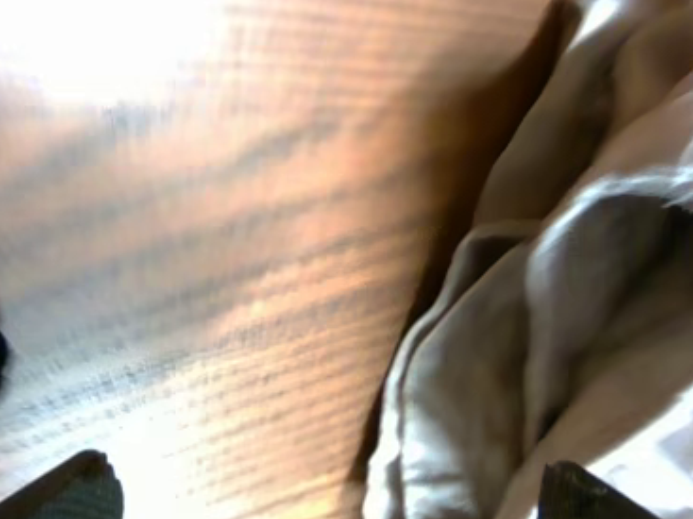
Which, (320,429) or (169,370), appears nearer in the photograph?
(169,370)

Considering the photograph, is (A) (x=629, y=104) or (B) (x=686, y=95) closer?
(B) (x=686, y=95)

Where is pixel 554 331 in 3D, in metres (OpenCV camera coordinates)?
(0.064, 0.022, 0.191)

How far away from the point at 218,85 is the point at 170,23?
1.7cm

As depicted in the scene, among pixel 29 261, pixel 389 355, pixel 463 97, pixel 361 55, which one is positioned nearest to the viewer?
pixel 29 261

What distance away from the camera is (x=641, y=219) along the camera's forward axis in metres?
0.182

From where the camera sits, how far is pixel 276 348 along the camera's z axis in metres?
0.178

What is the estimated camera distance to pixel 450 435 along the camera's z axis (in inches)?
8.41

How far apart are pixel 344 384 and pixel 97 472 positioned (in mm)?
117

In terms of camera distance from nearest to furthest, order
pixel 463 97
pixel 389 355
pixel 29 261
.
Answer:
pixel 29 261
pixel 463 97
pixel 389 355

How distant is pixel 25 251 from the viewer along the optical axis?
13.2 centimetres

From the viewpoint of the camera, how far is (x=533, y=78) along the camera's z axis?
0.192 m

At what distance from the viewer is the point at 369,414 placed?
0.209 m

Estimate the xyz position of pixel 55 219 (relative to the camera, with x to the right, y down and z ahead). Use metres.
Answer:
(-0.064, -0.009, 0.133)

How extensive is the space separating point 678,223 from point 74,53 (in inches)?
6.70

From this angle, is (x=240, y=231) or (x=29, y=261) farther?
(x=240, y=231)

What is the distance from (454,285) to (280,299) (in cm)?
6.0

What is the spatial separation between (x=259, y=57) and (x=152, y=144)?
1.28 inches

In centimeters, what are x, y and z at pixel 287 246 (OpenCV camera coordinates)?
(-1.6, -0.4, 16.7)

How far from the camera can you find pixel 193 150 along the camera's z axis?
144 millimetres

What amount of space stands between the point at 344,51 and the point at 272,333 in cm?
7.9

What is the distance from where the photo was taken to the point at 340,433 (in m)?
0.205

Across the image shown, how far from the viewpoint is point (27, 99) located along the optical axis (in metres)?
0.122
